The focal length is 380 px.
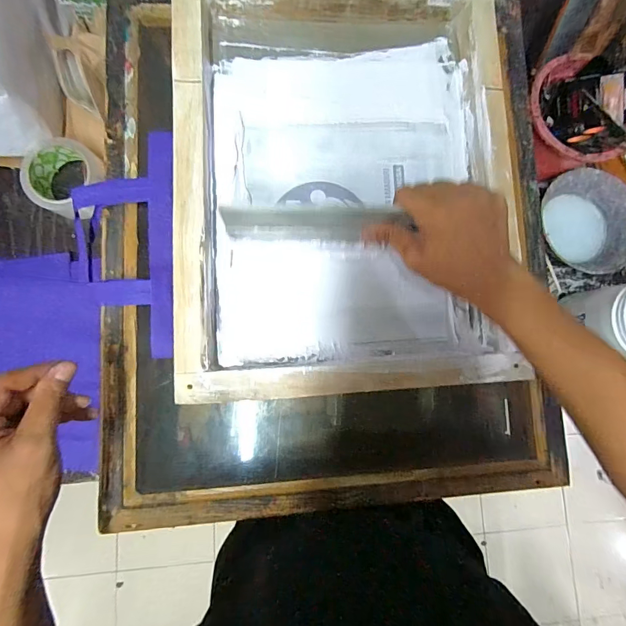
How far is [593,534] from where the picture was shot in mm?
1365

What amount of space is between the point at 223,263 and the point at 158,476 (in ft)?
1.033

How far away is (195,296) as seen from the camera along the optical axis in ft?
1.228

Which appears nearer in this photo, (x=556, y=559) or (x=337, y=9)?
(x=337, y=9)

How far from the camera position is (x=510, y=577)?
4.186 ft

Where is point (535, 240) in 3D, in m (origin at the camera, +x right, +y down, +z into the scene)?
(0.266, -0.087, 0.439)

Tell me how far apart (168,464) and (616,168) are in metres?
0.813

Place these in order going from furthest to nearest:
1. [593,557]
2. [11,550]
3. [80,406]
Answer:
[593,557], [80,406], [11,550]

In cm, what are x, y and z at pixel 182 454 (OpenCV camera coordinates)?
(-17.4, 18.9, 52.7)

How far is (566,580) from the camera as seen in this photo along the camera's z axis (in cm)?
130.3

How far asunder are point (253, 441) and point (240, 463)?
3.1cm

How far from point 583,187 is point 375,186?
15.39 inches

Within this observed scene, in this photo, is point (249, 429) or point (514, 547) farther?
point (514, 547)

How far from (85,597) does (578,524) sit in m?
1.682

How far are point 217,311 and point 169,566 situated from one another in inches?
51.34

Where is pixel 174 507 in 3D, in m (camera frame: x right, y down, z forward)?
(-0.140, 0.198, 0.403)

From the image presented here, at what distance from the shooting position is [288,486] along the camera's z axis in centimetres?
41.1

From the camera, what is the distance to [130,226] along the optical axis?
41.8 cm

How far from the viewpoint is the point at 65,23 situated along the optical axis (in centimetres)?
56.8

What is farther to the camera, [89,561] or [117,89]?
[89,561]

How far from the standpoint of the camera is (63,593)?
1181 millimetres

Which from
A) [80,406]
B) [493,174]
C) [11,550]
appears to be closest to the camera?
[11,550]

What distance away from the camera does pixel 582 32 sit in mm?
534
